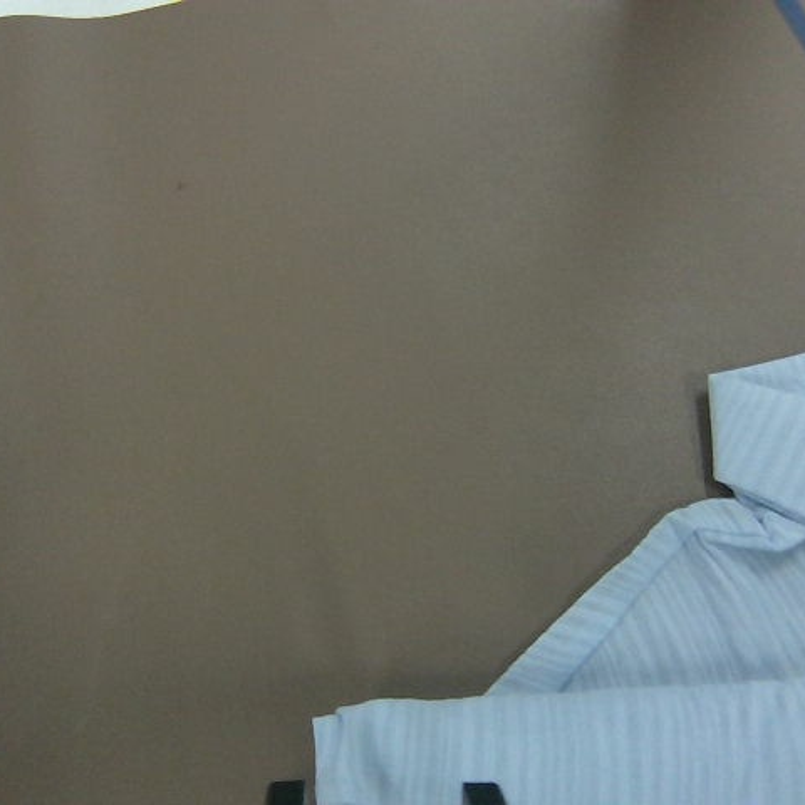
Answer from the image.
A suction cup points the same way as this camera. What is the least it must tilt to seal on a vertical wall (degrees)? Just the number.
64
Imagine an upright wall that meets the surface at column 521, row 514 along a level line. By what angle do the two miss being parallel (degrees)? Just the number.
90
